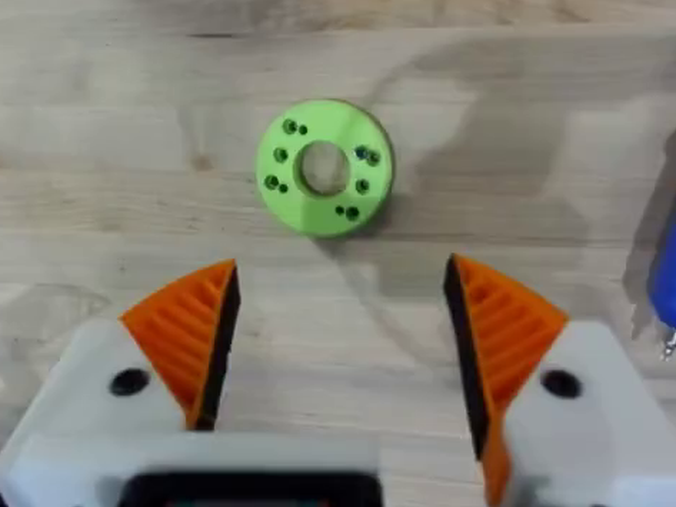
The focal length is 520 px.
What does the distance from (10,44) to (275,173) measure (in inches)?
8.58

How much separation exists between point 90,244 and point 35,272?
0.183 feet

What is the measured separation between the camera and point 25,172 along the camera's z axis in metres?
0.390

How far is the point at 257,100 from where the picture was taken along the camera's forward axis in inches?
13.89

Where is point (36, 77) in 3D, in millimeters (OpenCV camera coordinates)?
(-218, -127, 372)

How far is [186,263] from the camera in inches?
15.30

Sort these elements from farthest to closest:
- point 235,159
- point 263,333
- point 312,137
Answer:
point 263,333 > point 235,159 > point 312,137

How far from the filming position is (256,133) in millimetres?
358

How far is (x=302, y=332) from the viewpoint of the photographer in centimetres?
38.9

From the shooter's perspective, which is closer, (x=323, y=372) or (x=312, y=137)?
(x=312, y=137)

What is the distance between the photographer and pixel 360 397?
1.294ft

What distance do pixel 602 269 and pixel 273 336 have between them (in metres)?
0.233

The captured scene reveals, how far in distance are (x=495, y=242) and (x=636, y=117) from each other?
113mm

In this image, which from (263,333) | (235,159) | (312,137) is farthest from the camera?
(263,333)

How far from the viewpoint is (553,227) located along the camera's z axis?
34.6 centimetres

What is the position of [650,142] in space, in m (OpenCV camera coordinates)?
(0.193, -0.069, 0.325)

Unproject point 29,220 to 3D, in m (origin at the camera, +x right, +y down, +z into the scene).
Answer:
(-0.238, -0.025, 0.399)

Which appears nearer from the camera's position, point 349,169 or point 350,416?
point 349,169

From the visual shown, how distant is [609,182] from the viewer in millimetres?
334

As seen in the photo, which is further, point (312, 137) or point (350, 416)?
point (350, 416)

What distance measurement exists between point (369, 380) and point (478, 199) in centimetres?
15.4

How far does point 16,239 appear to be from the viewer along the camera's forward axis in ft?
1.327

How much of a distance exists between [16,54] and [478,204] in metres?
0.343
